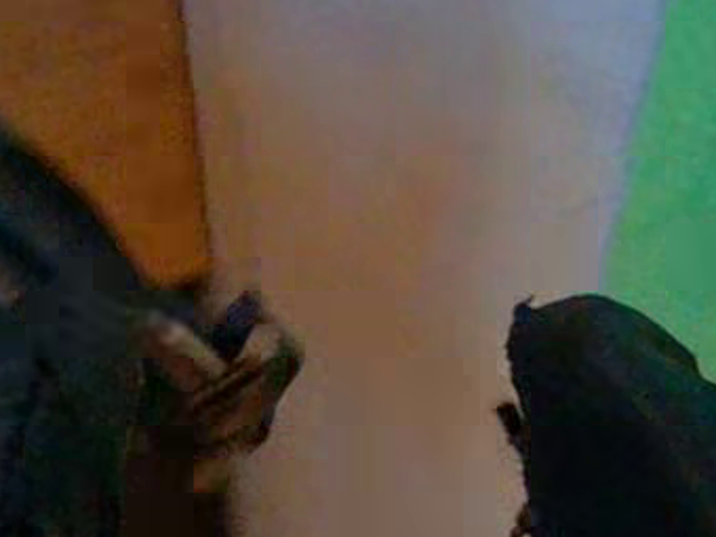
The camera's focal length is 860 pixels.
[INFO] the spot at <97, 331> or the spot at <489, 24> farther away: spot at <489, 24>
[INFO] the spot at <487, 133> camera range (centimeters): 34
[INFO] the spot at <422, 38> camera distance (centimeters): 35
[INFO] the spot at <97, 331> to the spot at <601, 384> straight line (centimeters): 5
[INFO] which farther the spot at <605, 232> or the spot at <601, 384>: spot at <605, 232>
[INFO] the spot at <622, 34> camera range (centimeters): 27
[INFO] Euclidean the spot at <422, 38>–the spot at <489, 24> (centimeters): 4
